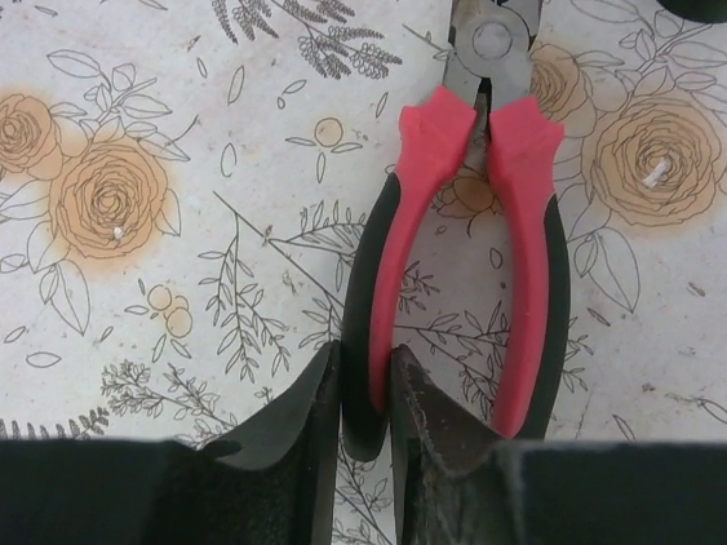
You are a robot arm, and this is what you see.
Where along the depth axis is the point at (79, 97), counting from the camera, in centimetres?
~17.2 cm

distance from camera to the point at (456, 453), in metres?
~0.069 m

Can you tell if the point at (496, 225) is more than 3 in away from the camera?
Yes

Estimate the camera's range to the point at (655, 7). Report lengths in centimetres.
~15.1 cm

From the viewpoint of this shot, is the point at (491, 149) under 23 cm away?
Yes

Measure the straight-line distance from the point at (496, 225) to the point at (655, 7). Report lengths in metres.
~0.080 m

